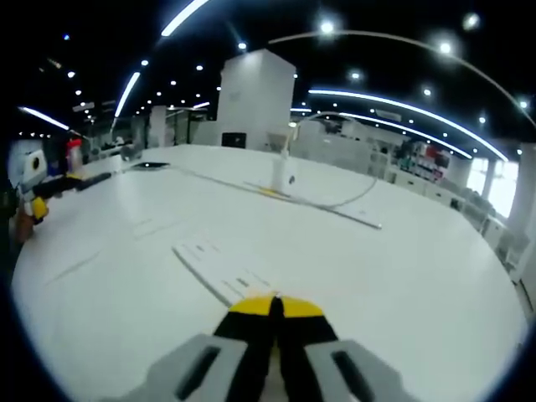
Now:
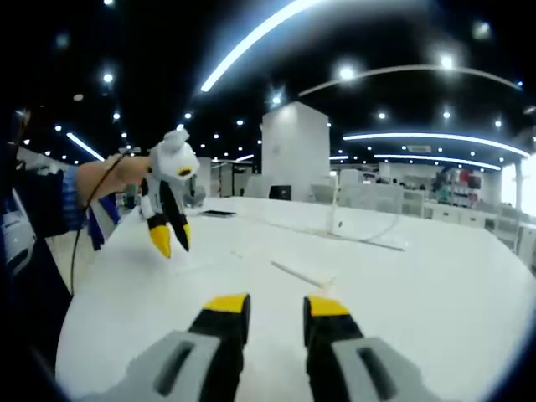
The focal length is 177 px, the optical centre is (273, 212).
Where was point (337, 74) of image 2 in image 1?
[315, 26]
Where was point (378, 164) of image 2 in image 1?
[342, 122]
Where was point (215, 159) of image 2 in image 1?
[171, 107]
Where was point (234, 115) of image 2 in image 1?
[194, 61]
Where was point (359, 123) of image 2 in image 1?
[329, 79]
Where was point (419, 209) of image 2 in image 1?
[382, 173]
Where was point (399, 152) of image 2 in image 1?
[366, 113]
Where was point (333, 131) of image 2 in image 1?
[299, 83]
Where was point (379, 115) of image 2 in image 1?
[353, 75]
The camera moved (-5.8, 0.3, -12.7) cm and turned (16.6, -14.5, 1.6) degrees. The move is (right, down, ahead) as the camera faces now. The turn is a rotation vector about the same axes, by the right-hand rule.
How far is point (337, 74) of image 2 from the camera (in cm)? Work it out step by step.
Match in image 1: (315, 26)
Lens distortion: too large to triangulate
Estimated depth ~ 215.4 cm
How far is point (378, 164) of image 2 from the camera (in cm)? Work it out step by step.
Match in image 1: (342, 122)
Lens distortion: too large to triangulate
Estimated depth ~ 478.1 cm
